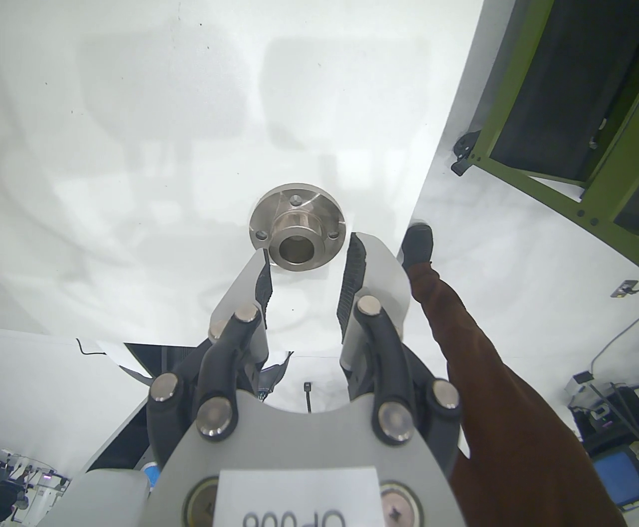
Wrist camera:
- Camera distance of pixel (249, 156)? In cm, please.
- 11.9 cm
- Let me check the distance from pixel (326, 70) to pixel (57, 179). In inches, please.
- 6.1 in
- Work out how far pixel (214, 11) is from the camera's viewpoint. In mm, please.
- 85 mm
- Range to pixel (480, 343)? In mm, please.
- 556 mm
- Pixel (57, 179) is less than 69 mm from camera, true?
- no
